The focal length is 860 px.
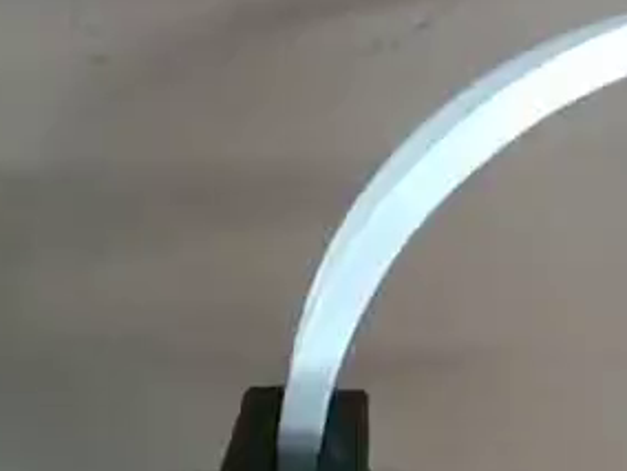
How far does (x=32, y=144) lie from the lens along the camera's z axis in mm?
372

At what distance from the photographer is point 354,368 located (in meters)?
0.41

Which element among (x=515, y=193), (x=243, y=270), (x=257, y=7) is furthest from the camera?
(x=243, y=270)

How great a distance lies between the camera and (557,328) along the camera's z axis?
391 mm

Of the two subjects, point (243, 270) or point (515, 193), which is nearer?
point (515, 193)

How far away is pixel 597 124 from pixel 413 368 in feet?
0.46

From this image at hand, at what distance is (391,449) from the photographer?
0.43 metres

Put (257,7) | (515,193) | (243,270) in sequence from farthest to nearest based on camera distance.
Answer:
(243,270)
(515,193)
(257,7)

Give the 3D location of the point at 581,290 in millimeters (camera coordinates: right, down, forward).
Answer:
(120, 24, 382)

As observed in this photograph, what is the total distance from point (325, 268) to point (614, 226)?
0.26 meters

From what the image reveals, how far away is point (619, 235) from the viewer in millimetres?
369

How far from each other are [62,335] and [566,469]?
0.815 ft

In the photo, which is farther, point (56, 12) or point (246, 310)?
point (246, 310)

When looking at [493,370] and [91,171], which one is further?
[493,370]

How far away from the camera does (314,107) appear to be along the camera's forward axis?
0.35 m

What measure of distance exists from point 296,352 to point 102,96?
254 millimetres

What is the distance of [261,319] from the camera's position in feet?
1.31

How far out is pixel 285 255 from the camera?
0.39m

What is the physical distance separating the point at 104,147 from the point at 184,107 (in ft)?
0.13

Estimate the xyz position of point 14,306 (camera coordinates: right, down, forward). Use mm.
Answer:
(-137, 32, 408)

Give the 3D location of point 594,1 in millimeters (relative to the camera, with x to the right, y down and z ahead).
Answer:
(112, -93, 327)

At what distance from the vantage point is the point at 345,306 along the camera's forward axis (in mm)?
128

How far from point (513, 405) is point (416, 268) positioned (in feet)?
0.28
